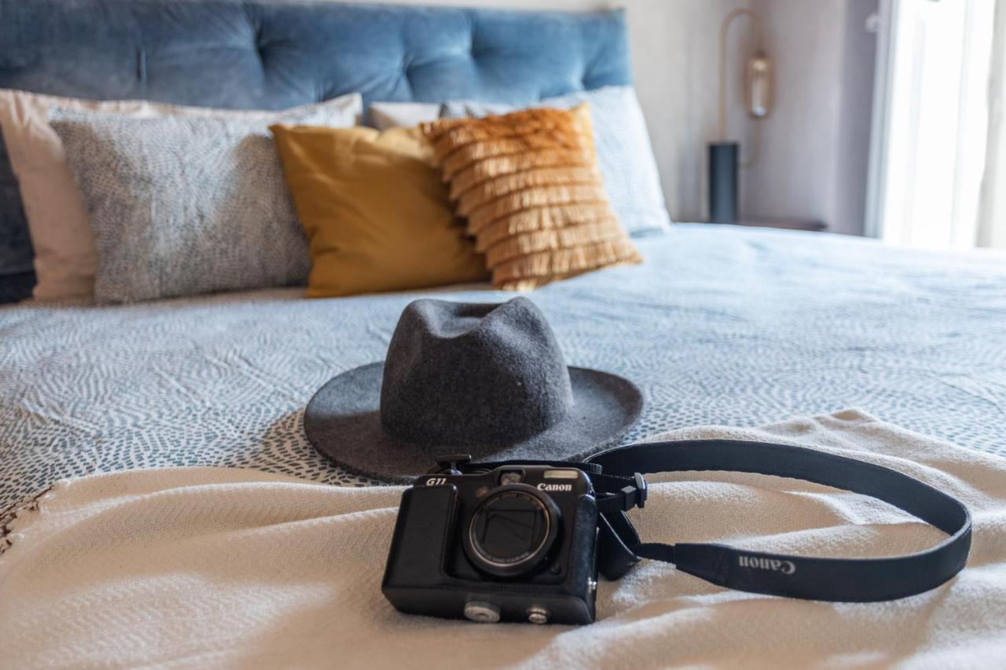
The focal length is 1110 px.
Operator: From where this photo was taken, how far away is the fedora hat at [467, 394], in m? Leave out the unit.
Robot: 0.952
